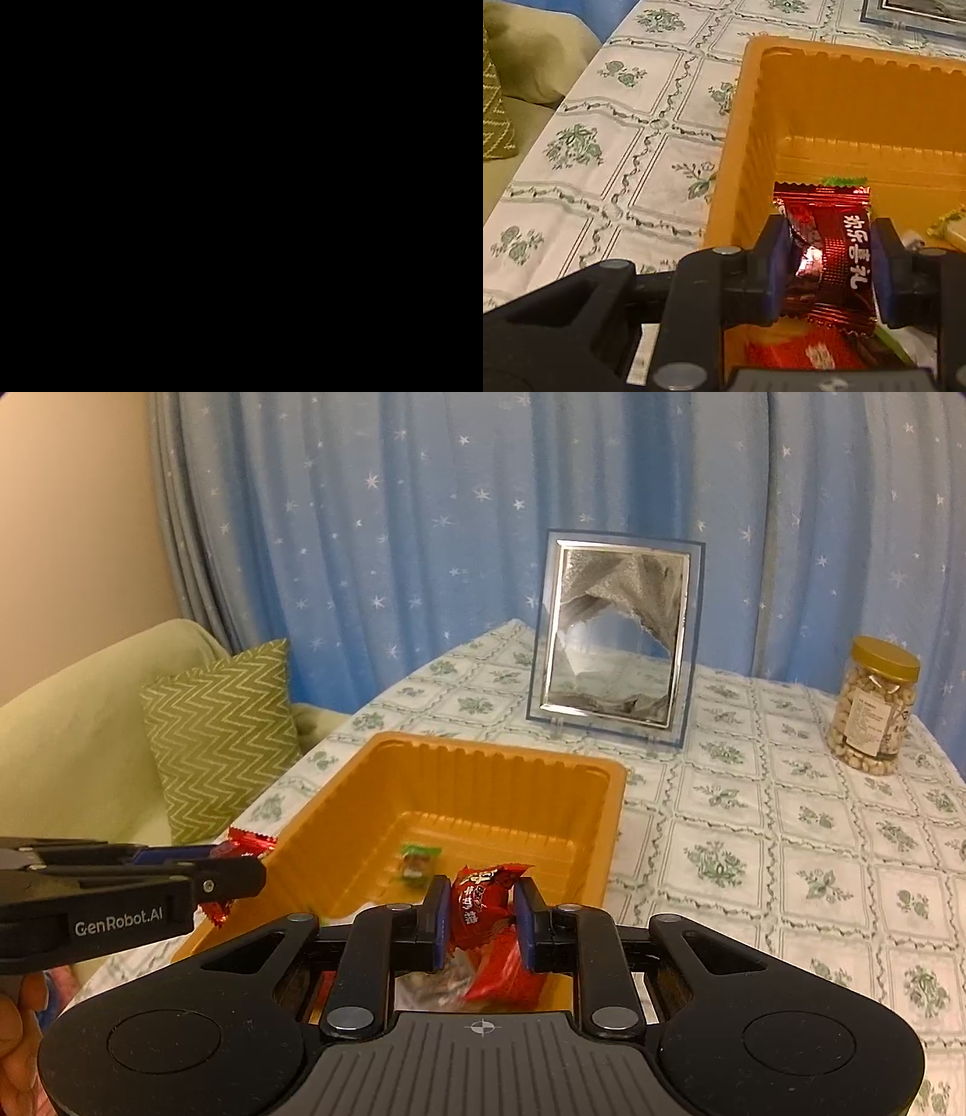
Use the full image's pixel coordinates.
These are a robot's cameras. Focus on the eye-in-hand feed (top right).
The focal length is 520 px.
Q1. How far back from the lens is the dark red candy near (839, 261)?
(1) 14.9 cm
(2) 10.0 cm
A1. (1)

Q2. Based on this photo, what's the distance between the dark red candy near (839, 261) and the orange tray near (742, 142)?
(1) 6.6 cm
(2) 12.9 cm
A2. (2)

Q3. Is the orange tray near (742, 142) more in the foreground than the point at (690, 346)?
(1) No
(2) Yes
A3. (1)

Q4. How far is the point at (685, 161) to the point at (571, 31)?
(1) 110.7 cm
(2) 59.0 cm
A4. (2)

Q5. From the viewpoint of this shot, is the point at (571, 31) under 48 cm away?
(1) No
(2) Yes
A5. (1)

Q6. Of the point at (685, 161) and the point at (488, 294), which sits deeper in the scene?
(1) the point at (488, 294)
(2) the point at (685, 161)
A6. (2)

Q7. what depth is the point at (552, 340) at
(1) 1.7 cm
(2) 7.4 cm
(3) 2.8 cm
(4) 4.5 cm
A7. (2)

